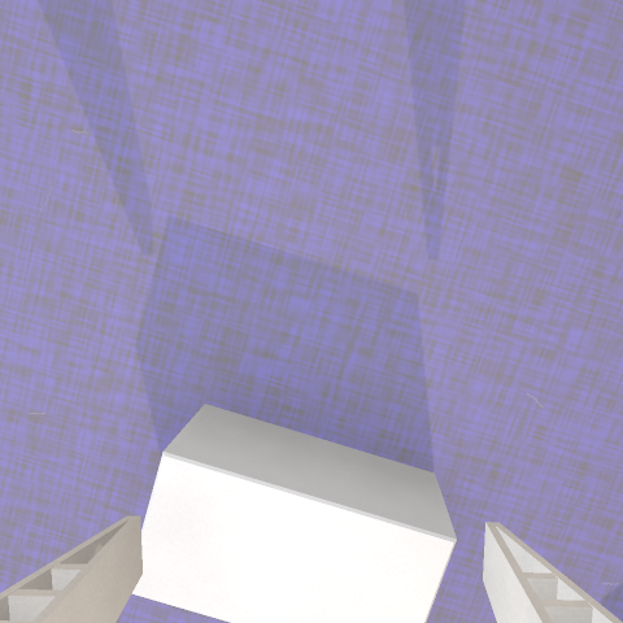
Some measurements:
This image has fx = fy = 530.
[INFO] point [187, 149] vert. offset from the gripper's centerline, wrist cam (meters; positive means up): 0.114
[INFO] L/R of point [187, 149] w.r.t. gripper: left
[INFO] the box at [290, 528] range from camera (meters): 0.155
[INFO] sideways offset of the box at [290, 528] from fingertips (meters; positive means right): -0.007
